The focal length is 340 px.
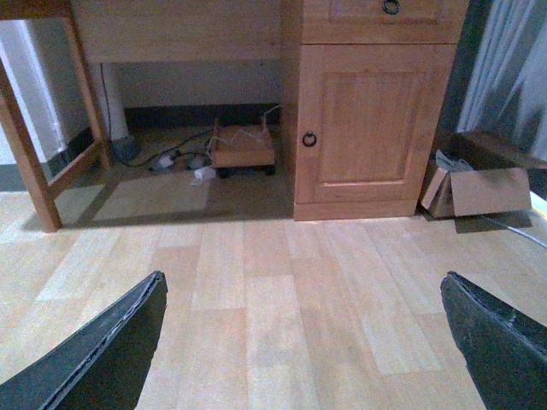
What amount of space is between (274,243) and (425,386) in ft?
1.710

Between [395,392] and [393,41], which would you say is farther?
[393,41]

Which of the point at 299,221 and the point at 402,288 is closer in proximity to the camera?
the point at 402,288

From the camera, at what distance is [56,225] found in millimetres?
1103

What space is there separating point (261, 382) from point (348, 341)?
0.203 metres

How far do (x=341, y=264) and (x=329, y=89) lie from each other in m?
0.471

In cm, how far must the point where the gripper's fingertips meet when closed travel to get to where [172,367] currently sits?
67.4

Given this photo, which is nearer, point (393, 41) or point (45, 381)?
point (45, 381)

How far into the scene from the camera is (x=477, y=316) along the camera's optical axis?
84 mm

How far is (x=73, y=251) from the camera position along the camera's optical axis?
99.1cm

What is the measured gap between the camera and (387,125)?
945 millimetres

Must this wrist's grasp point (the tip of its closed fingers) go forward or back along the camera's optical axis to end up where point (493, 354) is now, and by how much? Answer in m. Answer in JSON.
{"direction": "back", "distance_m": 0.021}

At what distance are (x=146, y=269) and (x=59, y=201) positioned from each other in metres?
0.581

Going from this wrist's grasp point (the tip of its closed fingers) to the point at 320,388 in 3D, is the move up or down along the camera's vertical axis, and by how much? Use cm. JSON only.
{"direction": "down", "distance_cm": 31.2}

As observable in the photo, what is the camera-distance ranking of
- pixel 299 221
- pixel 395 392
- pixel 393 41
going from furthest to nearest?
1. pixel 299 221
2. pixel 393 41
3. pixel 395 392

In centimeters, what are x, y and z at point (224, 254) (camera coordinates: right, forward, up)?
(-14.1, 97.3, -12.9)

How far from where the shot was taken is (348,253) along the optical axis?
0.968 metres

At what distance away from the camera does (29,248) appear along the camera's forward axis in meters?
1.008

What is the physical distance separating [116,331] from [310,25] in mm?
907

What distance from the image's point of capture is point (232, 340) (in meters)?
0.726

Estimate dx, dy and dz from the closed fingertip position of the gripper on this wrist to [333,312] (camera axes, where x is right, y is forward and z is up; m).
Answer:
(0.132, 0.690, -0.218)

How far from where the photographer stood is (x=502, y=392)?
7.7 centimetres

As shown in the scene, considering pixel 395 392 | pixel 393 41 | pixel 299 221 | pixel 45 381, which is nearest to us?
pixel 45 381

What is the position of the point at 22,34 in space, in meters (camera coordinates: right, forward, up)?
(-0.853, 1.147, 0.594)

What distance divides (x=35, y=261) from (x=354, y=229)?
0.935 metres

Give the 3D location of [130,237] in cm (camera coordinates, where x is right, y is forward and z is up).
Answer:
(-44.1, 104.3, -8.9)

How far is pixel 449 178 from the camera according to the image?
902mm
